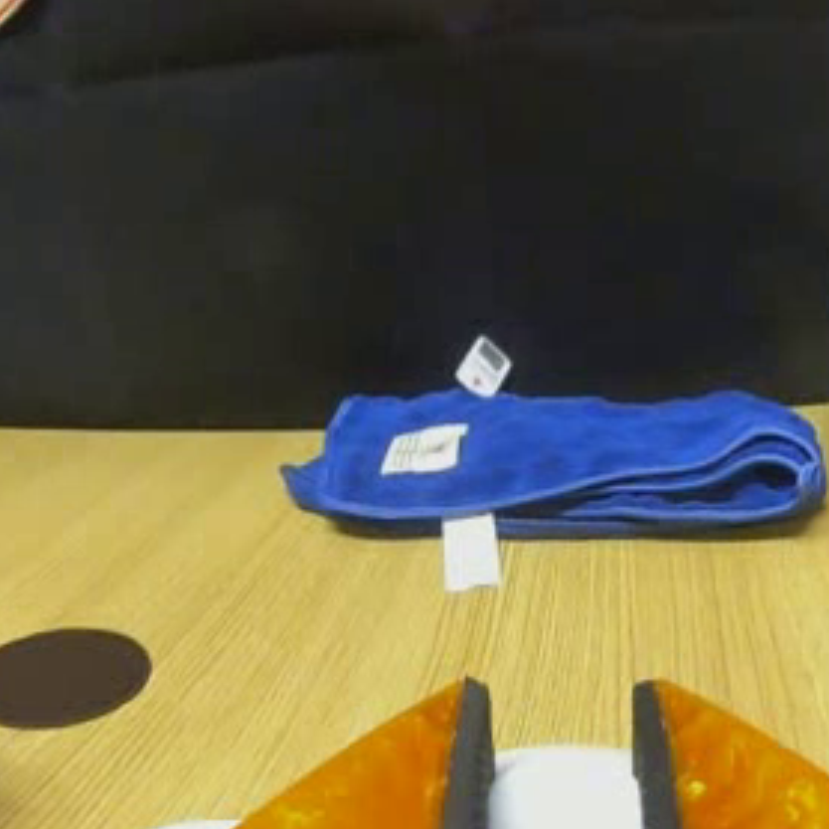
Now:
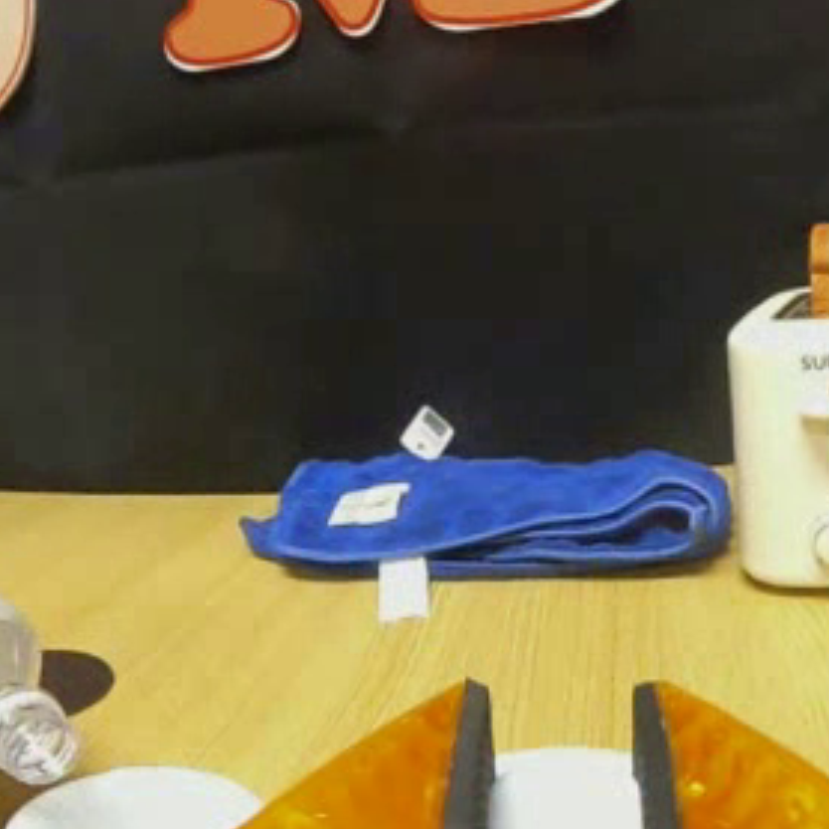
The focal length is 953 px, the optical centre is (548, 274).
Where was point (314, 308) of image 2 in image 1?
[362, 230]
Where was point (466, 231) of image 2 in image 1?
[535, 147]
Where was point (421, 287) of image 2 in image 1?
[484, 206]
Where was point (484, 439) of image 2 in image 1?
[544, 374]
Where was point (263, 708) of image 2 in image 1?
[322, 682]
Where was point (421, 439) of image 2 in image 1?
[478, 374]
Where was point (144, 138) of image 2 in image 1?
[175, 42]
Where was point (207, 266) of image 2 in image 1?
[243, 184]
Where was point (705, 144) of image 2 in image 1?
[802, 60]
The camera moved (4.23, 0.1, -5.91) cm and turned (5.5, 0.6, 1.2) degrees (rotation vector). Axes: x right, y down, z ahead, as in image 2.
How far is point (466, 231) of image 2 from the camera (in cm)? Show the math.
Same point in image 1: (535, 147)
Lens distortion: too large to triangulate
Estimated depth ≈ 68.3 cm
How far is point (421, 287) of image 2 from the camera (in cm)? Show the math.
Same point in image 1: (484, 206)
Lens distortion: too large to triangulate
Estimated depth ≈ 69.7 cm
